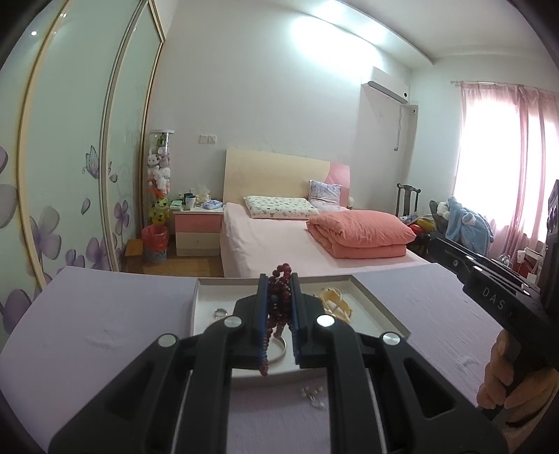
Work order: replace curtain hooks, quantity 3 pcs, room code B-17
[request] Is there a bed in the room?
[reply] Yes, there is a bed in the background.
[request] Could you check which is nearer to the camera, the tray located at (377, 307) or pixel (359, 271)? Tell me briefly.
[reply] That would be the tray located at (377, 307).
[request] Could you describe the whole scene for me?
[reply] A dark gripper reaches over a pale grey-lavender surface toward a white, shallow open container with several small items in it, and a reddish-brown strand shows at the gripper's tips. Behind it is a bedroom with a bed, a bedside cabinet and tall pale green wardrobe doors with purple flowers. A hand is visible at the right edge, and light comes through a curtained window.
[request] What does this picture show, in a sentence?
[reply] It shows a dark gripper above a white open container of small items, with a bright bedroom behind it.
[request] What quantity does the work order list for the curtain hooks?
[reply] 3 pcs
